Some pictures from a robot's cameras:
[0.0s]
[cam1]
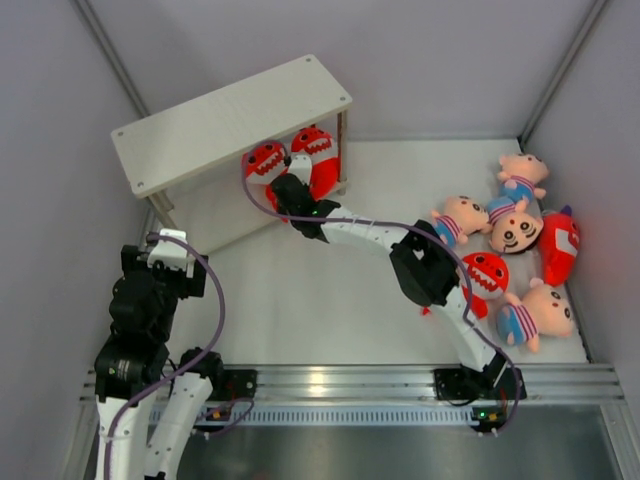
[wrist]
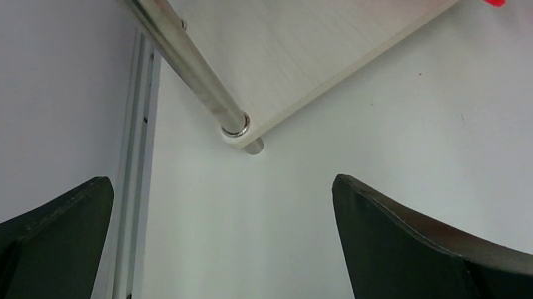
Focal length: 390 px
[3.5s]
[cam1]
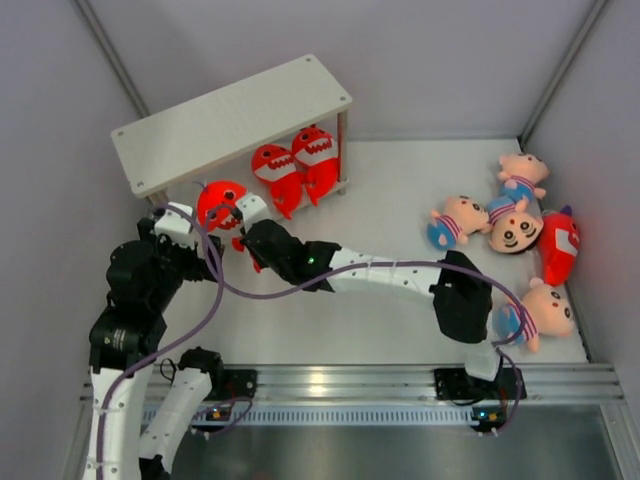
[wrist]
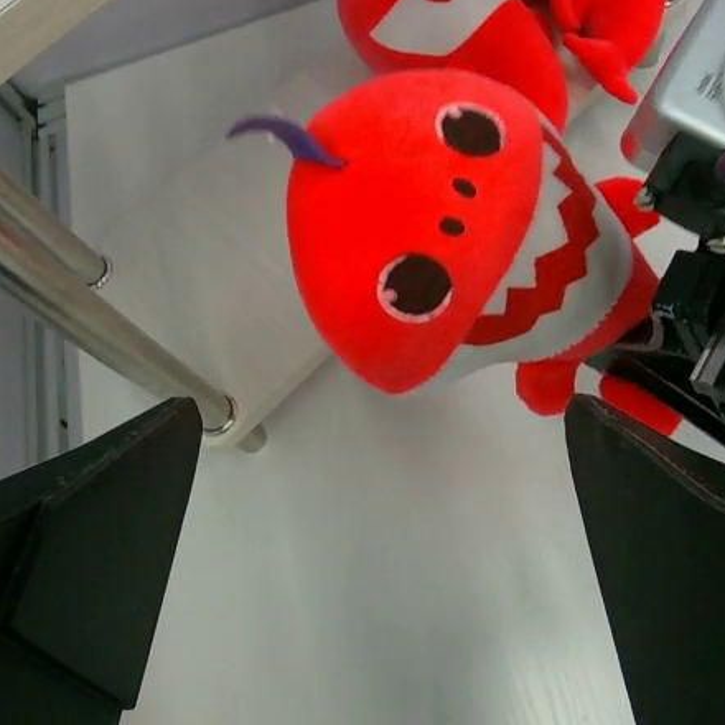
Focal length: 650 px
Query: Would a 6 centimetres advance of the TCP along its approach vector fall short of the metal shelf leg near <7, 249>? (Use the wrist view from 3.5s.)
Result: yes
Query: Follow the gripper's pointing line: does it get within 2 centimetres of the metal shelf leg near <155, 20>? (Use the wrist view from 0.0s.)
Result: no
